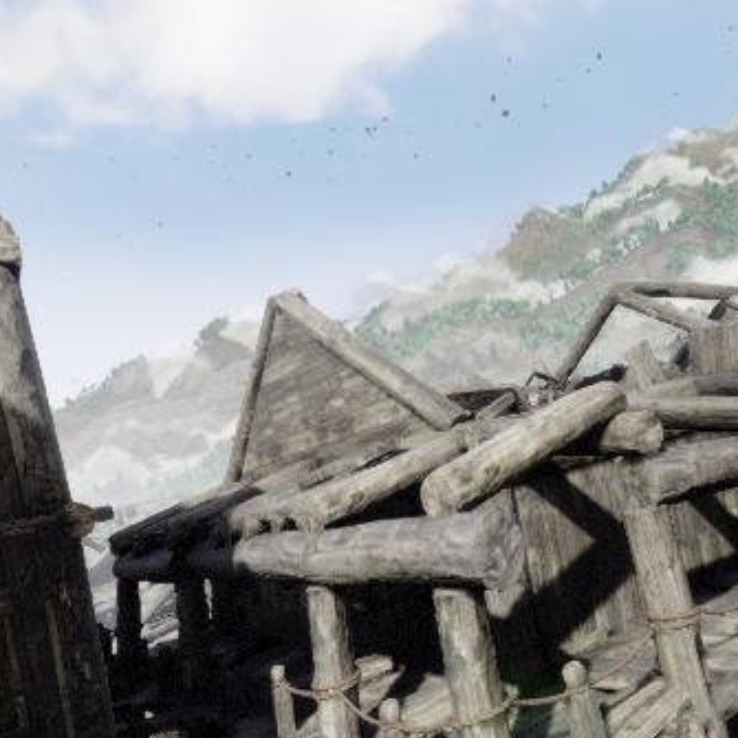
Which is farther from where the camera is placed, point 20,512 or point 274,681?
point 274,681

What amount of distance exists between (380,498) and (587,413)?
2.60 meters

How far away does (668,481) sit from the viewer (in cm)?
653

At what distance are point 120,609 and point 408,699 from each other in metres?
8.28

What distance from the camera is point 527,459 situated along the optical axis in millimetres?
6052

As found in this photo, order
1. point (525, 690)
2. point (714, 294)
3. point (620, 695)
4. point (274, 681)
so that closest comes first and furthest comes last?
point (620, 695) → point (525, 690) → point (274, 681) → point (714, 294)

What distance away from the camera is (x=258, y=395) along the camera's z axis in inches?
562

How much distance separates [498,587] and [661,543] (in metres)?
2.21

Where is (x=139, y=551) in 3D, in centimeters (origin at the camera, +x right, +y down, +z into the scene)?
(-396, 333, 1312)

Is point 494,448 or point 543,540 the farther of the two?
point 543,540

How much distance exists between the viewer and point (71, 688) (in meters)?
6.62

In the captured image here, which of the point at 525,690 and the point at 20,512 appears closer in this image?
the point at 20,512

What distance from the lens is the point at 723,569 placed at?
388 inches

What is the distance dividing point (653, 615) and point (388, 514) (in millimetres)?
4431

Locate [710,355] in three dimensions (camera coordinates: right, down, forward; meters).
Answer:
(6.20, -0.21, 11.99)

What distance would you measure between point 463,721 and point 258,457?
10.1 meters

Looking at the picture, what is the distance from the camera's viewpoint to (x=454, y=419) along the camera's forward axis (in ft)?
29.2

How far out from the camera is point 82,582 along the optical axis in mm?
6872

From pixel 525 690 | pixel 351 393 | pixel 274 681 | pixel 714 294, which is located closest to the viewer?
pixel 525 690

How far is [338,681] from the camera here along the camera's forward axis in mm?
7094

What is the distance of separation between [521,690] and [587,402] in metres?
3.48

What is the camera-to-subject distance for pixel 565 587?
8410mm

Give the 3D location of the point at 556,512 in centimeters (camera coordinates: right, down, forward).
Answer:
(244, 187, 870)
